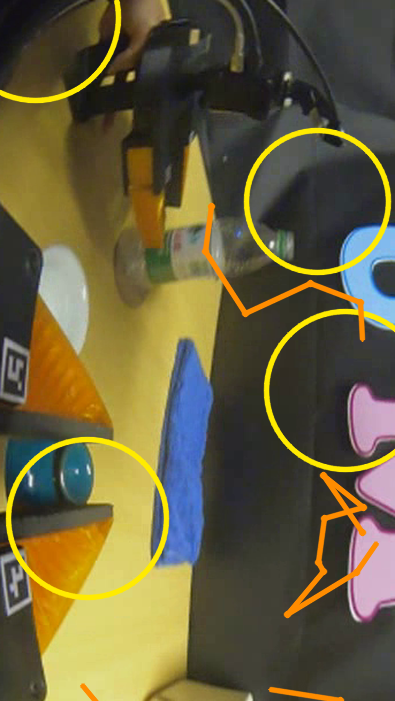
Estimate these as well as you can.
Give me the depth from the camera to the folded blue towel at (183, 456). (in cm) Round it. ~52cm.
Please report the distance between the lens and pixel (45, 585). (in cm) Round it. ~8cm.
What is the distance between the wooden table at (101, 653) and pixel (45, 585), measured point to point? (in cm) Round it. ~30cm.
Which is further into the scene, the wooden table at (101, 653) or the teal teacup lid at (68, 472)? The wooden table.
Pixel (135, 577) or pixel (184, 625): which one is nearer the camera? Pixel (135, 577).
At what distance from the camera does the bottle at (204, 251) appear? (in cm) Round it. ~37cm.
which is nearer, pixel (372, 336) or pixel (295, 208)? Pixel (372, 336).
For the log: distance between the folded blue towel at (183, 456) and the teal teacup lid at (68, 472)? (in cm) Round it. ~42cm.
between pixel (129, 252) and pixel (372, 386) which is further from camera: Pixel (372, 386).
